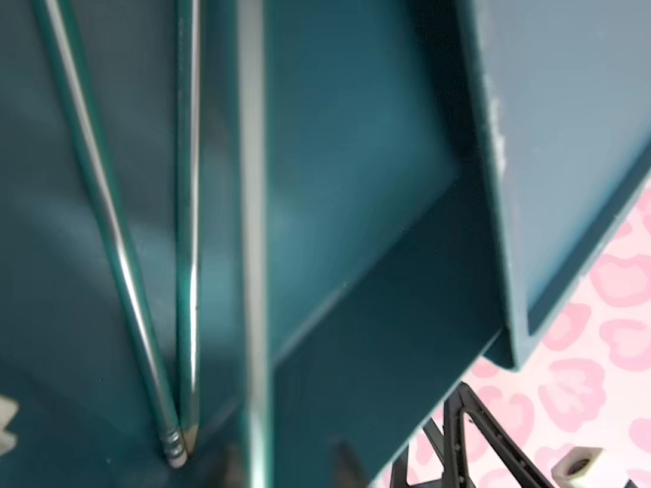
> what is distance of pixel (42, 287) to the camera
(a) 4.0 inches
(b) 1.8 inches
a
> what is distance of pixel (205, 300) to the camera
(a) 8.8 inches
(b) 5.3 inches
b
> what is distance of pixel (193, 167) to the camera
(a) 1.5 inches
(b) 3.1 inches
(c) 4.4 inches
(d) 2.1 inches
c
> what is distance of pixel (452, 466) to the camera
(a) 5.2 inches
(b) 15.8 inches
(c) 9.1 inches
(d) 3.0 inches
c
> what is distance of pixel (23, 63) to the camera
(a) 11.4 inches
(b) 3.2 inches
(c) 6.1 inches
b
